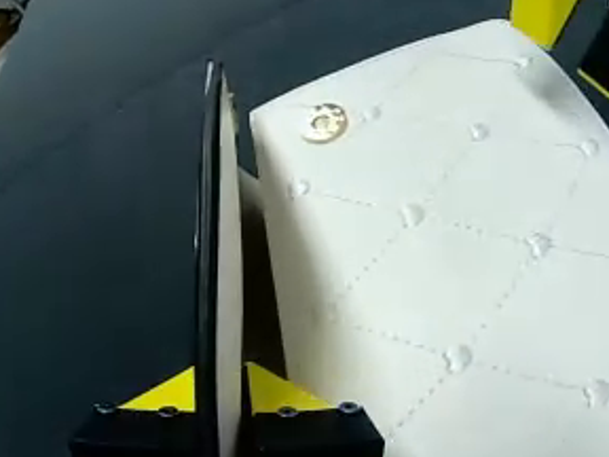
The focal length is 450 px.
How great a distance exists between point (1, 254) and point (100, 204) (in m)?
0.11

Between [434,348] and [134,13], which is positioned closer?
[434,348]

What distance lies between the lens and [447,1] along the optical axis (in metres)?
0.28

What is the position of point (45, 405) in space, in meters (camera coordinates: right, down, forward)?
(-0.146, 0.106, 0.215)

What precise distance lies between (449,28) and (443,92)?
5.14 inches

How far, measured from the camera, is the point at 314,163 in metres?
0.17

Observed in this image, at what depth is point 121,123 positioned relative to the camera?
0.34 m

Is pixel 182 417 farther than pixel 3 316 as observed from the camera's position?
No

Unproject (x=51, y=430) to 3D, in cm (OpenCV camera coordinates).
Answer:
(-13.7, 11.7, 20.5)

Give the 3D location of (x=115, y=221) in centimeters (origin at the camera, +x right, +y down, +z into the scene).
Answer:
(-12.4, -0.4, 27.7)

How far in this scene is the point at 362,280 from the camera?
13.7 cm

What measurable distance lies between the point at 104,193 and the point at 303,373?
0.23 meters

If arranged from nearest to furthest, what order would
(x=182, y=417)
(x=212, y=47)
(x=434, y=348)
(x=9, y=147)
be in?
(x=182, y=417) → (x=434, y=348) → (x=212, y=47) → (x=9, y=147)

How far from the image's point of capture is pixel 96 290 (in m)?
0.25

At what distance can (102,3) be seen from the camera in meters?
0.55

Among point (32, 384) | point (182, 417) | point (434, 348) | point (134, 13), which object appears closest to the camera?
point (182, 417)

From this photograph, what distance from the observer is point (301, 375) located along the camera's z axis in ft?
0.43

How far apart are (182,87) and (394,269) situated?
0.26 metres

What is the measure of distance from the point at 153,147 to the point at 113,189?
0.139ft

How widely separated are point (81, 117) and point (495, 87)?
0.36 m

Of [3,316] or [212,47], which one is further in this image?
[212,47]

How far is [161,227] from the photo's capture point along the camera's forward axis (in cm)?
25.9

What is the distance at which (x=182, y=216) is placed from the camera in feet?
0.85
